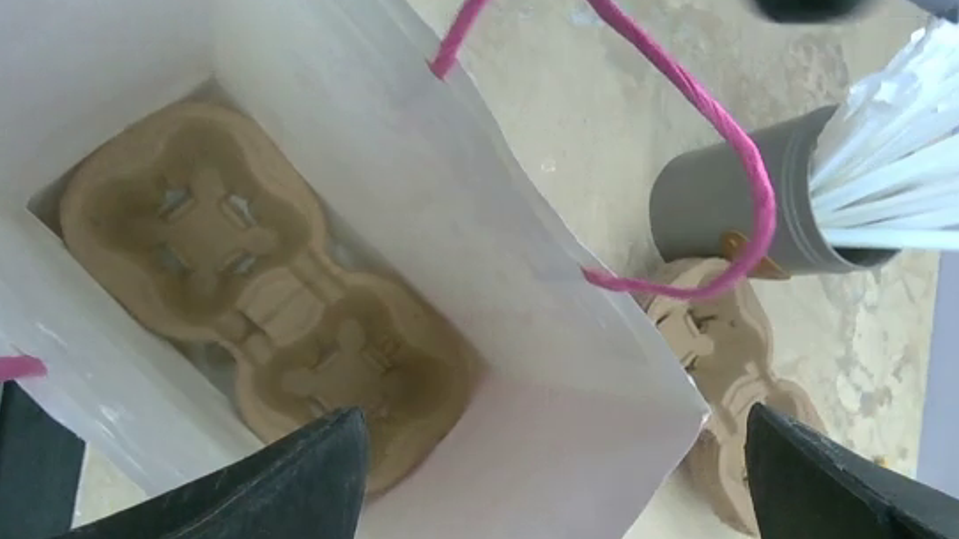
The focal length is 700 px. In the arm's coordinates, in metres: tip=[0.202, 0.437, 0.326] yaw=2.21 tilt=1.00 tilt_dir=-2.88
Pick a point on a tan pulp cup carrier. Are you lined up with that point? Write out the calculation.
Tan pulp cup carrier: pixel (266, 292)
Spot straight below the gripper: (315, 378)
Error right in the image ≈ -0.028 m
Error up in the image ≈ 0.046 m
Image right, in the arm's axes = (cos(yaw), sin(yaw)) = (cos(2.21), sin(2.21)) = (-0.597, 0.803)
Image up, in the arm's axes = (-sin(yaw), cos(yaw)) = (-0.803, -0.597)
Move = error right * image right + error up * image up = -0.028 * (-0.597, 0.803) + 0.046 * (-0.803, -0.597) = (-0.020, -0.050) m
Goal = tip + move = (0.202, 0.437) + (-0.020, -0.050) = (0.182, 0.387) m
Length of the move = sqrt((-0.020)^2 + (-0.050)^2) = 0.054 m
Lined up (within 0.02 m)? 0.054 >= 0.02, so no
